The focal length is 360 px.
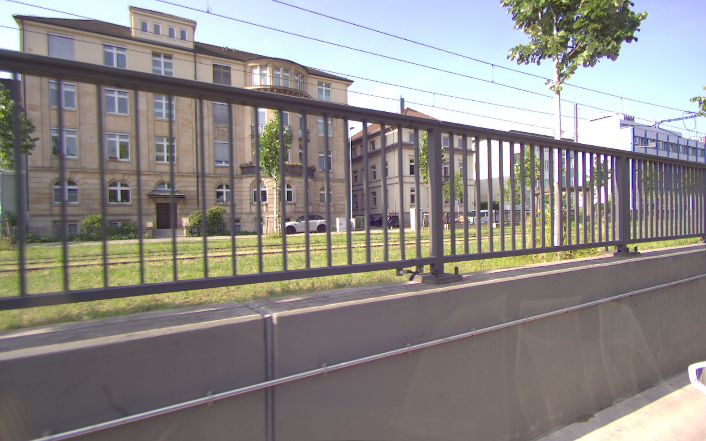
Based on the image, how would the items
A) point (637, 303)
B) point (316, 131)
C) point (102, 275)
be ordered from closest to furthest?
point (316, 131)
point (637, 303)
point (102, 275)

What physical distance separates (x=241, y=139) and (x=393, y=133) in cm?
3611

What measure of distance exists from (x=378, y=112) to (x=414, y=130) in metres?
0.27

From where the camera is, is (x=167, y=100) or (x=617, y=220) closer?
(x=167, y=100)

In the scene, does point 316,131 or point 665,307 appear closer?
point 316,131

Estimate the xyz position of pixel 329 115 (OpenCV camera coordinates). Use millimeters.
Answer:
(-145, -570, 2003)

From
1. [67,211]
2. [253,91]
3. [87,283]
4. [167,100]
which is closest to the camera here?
[167,100]

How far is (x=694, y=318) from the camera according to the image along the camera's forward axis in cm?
408

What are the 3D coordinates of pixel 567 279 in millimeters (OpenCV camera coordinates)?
(1615, 417, 2767)

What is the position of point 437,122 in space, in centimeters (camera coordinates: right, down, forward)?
(52, -62, 232)

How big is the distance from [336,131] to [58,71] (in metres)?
1.18

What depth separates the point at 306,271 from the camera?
4.85m

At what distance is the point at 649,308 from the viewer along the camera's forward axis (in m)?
3.48

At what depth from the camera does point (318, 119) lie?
1.93 meters

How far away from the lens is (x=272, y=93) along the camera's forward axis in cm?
178

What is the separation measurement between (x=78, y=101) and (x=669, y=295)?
5052 millimetres

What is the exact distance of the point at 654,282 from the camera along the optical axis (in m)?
3.55

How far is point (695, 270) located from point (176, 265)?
278 inches

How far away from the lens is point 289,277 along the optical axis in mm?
4442

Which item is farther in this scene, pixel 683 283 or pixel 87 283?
pixel 87 283

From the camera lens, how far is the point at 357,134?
2.06 meters

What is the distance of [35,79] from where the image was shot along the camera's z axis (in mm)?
1283

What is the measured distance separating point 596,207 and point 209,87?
3501 mm
